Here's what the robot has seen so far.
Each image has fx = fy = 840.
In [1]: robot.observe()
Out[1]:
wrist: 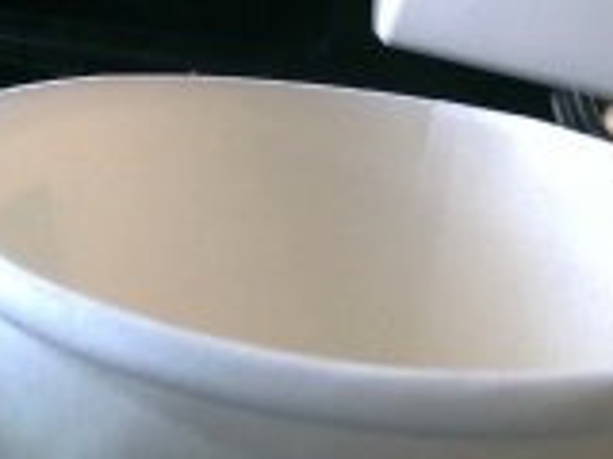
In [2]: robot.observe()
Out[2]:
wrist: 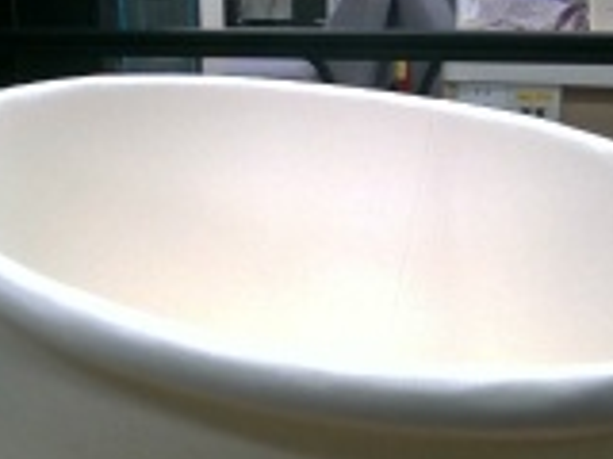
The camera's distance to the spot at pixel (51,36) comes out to 1.22 meters.
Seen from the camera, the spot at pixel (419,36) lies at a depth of 1.09 meters.
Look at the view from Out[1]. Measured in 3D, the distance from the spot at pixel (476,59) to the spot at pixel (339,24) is 1.21 meters.
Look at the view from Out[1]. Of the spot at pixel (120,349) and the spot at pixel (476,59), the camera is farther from the spot at pixel (476,59).
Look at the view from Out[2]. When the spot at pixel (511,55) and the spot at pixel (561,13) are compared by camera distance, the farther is the spot at pixel (561,13).
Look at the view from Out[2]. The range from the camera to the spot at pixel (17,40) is 1.24 meters.
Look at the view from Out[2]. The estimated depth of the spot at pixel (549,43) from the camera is 1.06 meters.
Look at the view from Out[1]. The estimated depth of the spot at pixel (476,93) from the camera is 1.47 meters.
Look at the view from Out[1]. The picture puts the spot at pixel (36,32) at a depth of 1.44 meters.
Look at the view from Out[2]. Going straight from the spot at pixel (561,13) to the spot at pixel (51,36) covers 0.92 meters.
